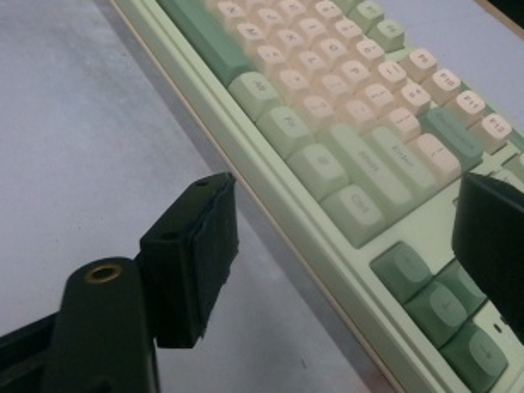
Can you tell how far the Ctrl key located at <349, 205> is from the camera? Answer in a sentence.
The Ctrl key located at <349, 205> has a depth from the camera of 144 mm.
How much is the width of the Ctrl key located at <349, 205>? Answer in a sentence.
Measured across, the Ctrl key located at <349, 205> comes to 22 mm.
